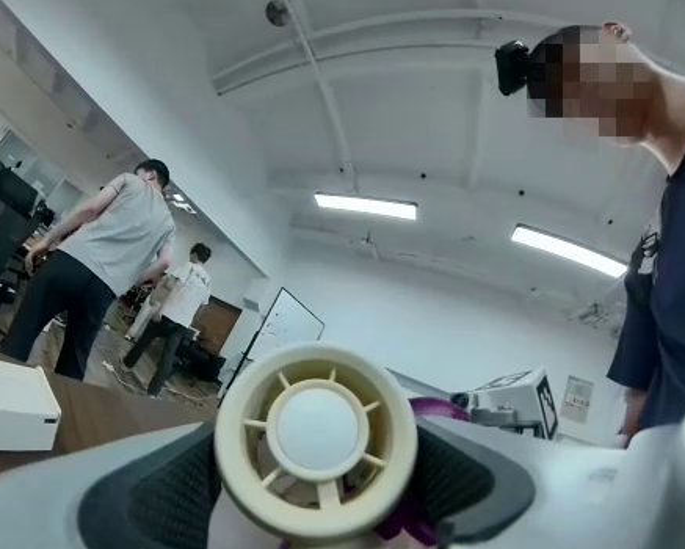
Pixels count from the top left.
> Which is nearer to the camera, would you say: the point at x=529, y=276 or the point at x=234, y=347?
point at x=529, y=276
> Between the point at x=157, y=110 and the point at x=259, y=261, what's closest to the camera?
point at x=157, y=110
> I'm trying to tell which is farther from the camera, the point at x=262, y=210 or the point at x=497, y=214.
point at x=262, y=210
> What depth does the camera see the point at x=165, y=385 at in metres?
2.17
